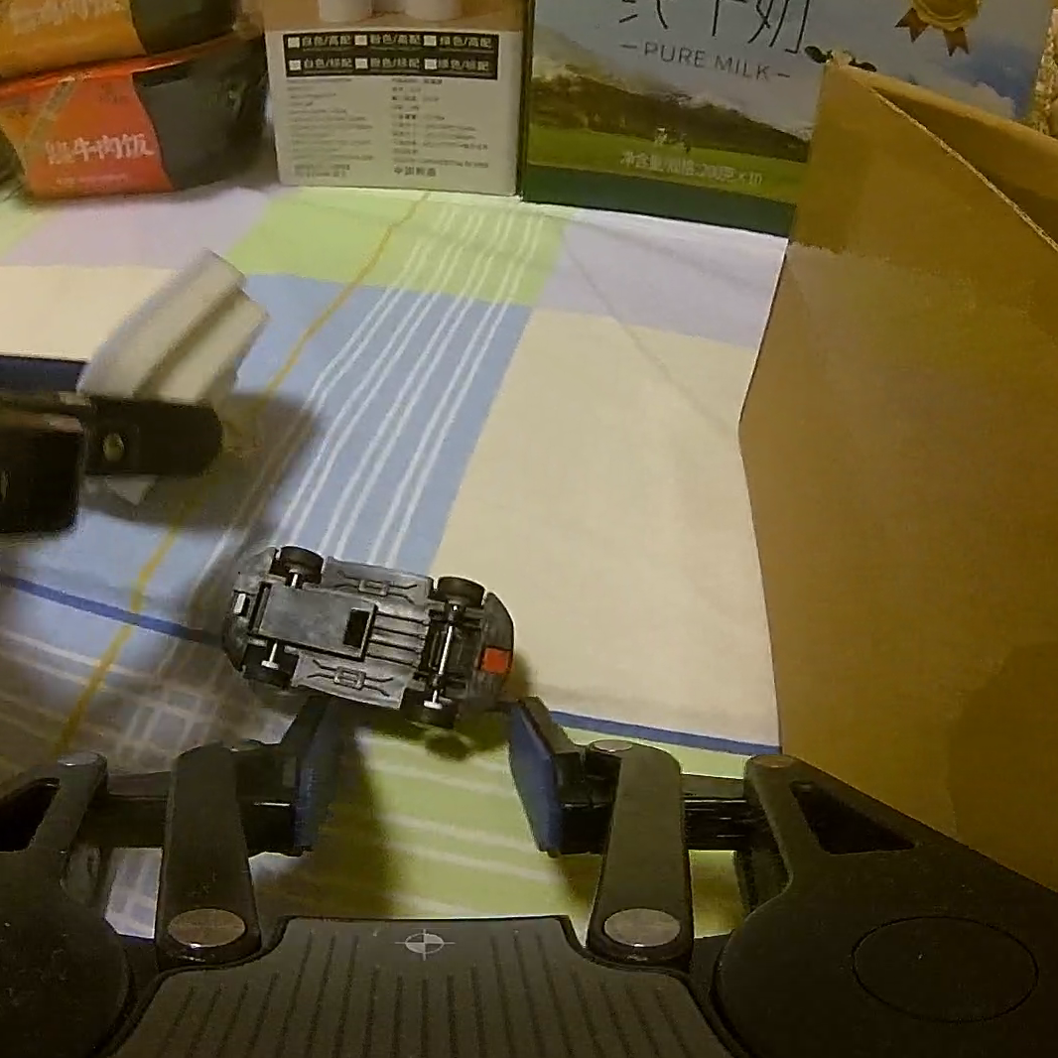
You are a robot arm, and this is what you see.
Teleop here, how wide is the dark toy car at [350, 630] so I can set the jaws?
2.6 centimeters
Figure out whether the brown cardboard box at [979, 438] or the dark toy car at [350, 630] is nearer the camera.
the brown cardboard box
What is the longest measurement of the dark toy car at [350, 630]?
5.5 centimeters
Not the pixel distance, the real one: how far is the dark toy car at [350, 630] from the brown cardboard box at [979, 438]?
11.2 centimeters
